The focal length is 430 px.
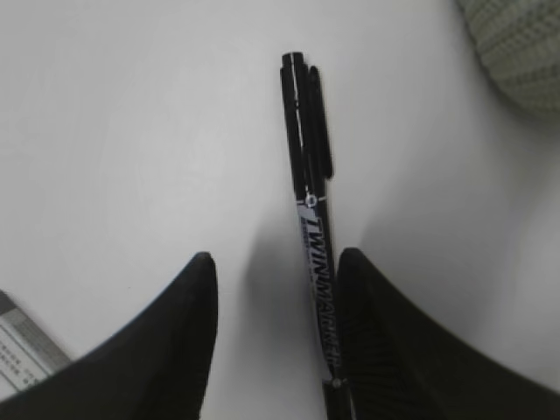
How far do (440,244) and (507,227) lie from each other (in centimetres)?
2.3

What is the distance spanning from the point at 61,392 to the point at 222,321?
0.095m

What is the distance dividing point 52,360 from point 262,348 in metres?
0.073

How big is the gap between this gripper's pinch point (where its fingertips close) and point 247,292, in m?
0.035

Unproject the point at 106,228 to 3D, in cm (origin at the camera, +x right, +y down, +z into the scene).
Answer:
(-6.2, 1.2, 15.3)

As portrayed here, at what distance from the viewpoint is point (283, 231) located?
151mm

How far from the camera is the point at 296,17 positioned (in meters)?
0.147

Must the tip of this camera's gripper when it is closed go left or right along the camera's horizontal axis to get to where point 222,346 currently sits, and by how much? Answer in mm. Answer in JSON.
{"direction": "left", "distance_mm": 20}

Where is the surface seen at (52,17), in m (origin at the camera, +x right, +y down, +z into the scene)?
(-0.079, -0.061, 0.149)

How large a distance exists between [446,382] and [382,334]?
0.017 m

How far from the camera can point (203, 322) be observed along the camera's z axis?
0.102 meters

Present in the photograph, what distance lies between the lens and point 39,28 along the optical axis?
150mm

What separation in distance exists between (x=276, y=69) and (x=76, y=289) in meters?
0.105

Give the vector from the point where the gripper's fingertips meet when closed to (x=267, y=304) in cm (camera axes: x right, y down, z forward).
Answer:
(-0.4, 1.4, 3.2)

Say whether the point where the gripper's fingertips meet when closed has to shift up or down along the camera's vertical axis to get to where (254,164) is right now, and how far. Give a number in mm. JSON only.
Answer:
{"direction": "up", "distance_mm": 36}

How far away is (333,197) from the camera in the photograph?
0.493 feet

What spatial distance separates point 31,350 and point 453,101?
0.549 feet

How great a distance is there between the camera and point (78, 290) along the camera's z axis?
0.508 ft

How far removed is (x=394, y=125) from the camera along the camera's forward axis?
0.487 ft

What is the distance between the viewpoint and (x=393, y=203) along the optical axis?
0.150 m

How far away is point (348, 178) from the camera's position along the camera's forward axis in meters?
0.150

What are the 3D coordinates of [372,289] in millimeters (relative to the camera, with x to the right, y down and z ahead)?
(20, 21, 94)
